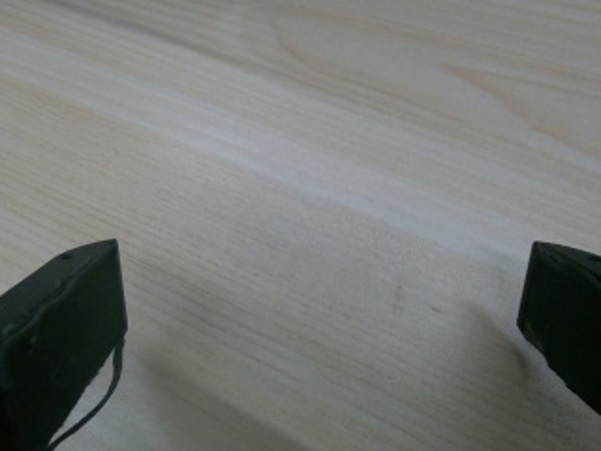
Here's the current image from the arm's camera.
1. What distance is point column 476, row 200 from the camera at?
0.123 m
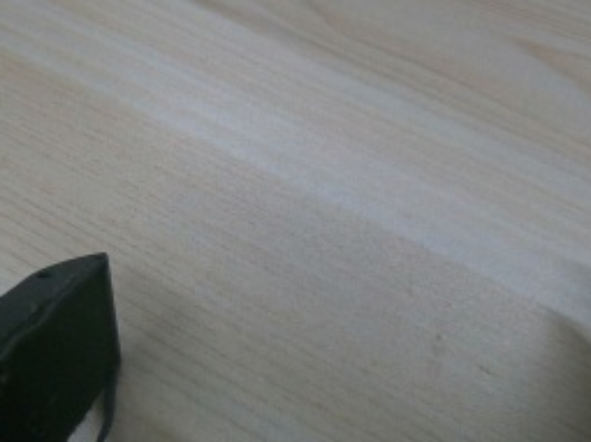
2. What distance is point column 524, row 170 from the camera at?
0.117 m
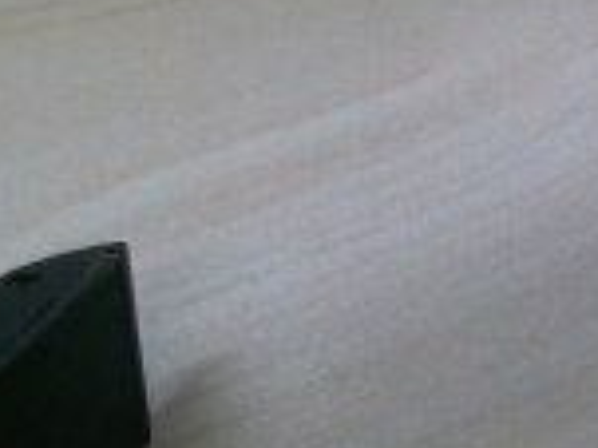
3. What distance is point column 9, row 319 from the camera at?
0.079 m
